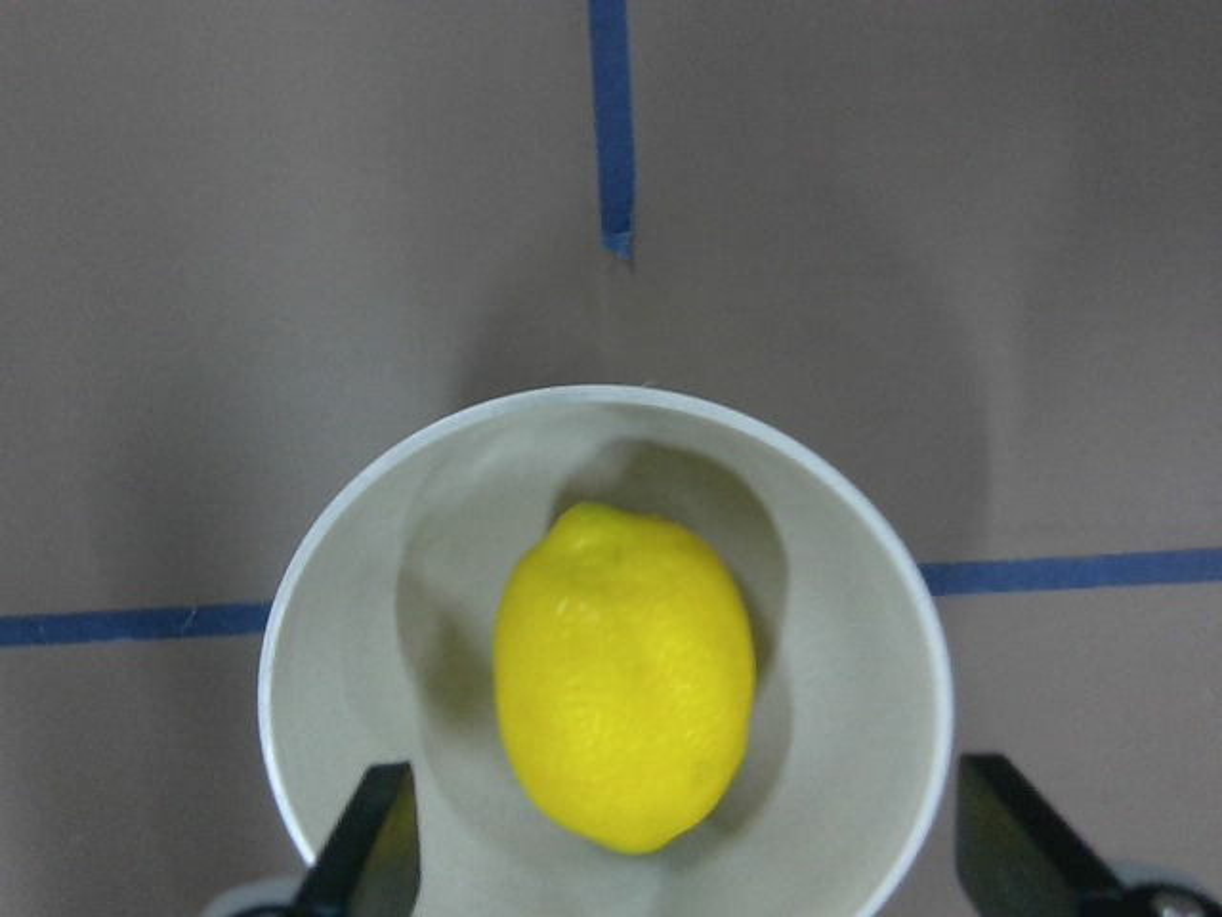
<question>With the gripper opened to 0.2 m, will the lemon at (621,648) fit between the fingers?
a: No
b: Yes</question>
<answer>b: Yes</answer>
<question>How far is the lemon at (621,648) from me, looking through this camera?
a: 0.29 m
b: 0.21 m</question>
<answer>b: 0.21 m</answer>
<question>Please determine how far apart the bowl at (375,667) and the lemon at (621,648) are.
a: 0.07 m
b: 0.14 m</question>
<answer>a: 0.07 m</answer>
